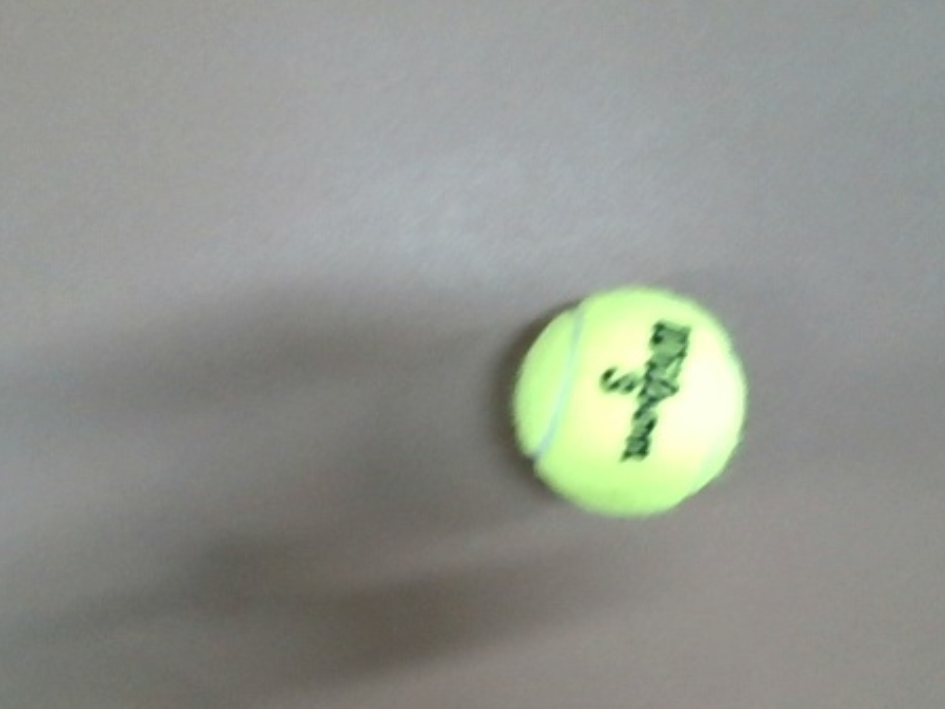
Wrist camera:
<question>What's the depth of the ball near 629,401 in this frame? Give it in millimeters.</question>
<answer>About 228 mm.</answer>
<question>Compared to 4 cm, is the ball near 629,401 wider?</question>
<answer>Yes.</answer>
